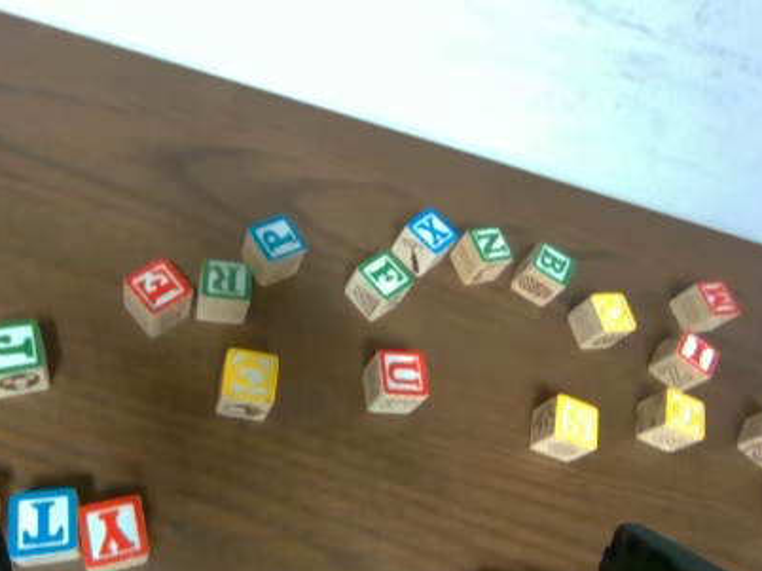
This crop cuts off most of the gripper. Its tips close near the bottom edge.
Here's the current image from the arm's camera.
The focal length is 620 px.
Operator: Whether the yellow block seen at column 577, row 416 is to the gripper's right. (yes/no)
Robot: yes
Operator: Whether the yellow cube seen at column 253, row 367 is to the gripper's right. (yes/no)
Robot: no
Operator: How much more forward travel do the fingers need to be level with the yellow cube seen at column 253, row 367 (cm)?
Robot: roughly 24.0 cm
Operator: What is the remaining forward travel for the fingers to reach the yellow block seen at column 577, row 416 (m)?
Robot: roughly 0.261 m
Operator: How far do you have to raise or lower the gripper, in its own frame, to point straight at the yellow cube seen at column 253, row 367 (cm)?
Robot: down by 9.6 cm
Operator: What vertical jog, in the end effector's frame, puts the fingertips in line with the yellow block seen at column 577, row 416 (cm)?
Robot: down by 14.3 cm
